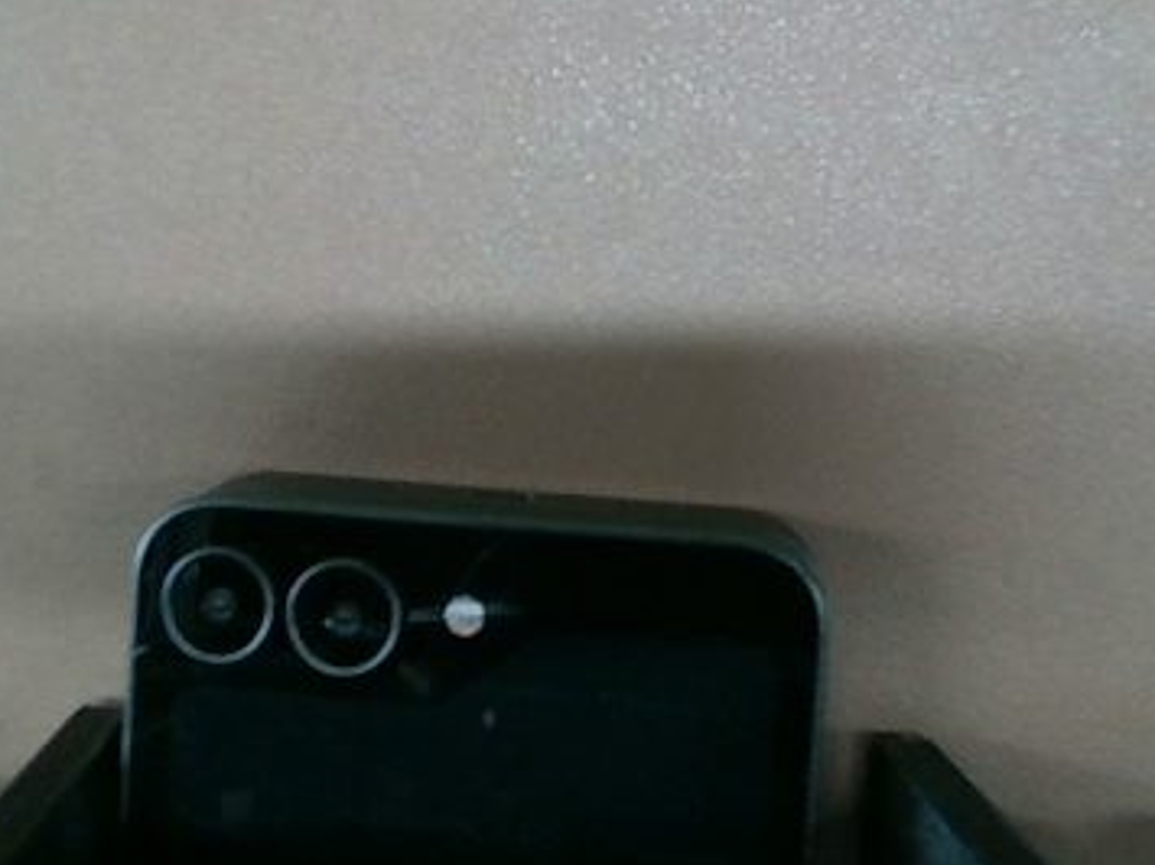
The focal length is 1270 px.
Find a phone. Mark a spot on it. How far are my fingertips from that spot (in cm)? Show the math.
Where the fingertips would meet: at (516, 740), depth ~ 16.4 cm
Phone: at (473, 746), depth ~ 12.5 cm
Forward = object depth - fingertip depth = 12.5 - 16.4 = -3.9 cm
Right of the fingertips ~ -0.2 cm
Down from the fingertips ~ -1.4 cm
Total distance = sqrt(forward**2 + right**2 + down**2) = sqrt((-3.9)**2 + (-0.2)**2 + (-1.4)**2) = 4.1 cm
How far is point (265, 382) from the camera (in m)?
0.143
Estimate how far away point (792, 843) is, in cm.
12.3
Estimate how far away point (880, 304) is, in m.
0.137
